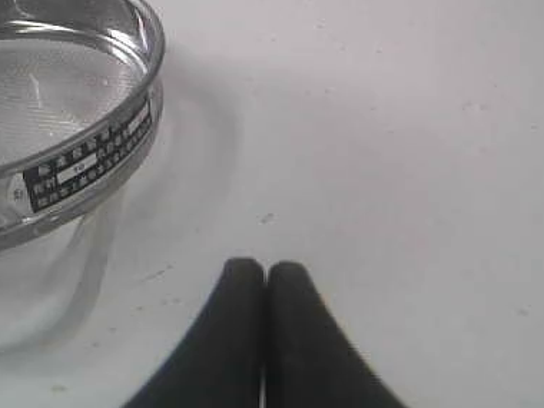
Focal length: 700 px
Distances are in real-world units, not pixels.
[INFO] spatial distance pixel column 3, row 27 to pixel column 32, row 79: 4.7cm
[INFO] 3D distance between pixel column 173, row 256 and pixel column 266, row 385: 24.0cm
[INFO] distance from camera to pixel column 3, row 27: 43.7cm
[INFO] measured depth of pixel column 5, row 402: 28.1cm
